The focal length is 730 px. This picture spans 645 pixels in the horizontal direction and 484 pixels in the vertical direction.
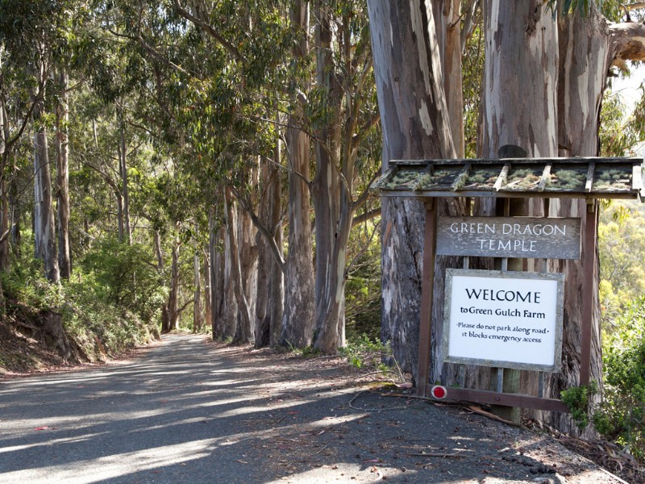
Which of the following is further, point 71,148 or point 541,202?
point 71,148

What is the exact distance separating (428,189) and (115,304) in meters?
24.3

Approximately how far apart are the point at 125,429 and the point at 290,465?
2277 mm

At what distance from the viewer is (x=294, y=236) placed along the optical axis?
699 inches

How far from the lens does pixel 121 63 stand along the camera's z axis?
19516mm

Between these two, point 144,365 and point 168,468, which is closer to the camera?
point 168,468

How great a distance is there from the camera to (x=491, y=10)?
807 centimetres

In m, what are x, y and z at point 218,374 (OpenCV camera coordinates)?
(-1.80, 2.31, 12.76)

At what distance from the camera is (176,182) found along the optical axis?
22938 mm

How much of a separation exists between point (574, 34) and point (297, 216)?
32.6 ft

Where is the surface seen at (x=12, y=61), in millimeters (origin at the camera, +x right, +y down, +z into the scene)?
(-6577, -3823, 15539)

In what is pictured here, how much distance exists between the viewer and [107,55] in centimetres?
1778

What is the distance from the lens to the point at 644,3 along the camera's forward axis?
1193 centimetres

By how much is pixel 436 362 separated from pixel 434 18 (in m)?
5.23

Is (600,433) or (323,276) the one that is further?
(323,276)

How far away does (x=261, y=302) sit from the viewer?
22109 millimetres

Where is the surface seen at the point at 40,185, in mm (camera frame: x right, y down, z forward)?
(-7881, -1567, 20484)

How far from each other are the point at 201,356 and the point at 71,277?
6122mm

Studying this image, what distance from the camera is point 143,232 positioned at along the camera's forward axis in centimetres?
5044

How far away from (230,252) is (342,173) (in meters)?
12.1

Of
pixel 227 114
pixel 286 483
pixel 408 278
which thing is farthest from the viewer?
pixel 227 114

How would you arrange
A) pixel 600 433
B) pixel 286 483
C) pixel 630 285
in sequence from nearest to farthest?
pixel 286 483, pixel 600 433, pixel 630 285

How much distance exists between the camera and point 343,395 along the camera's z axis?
8.08m
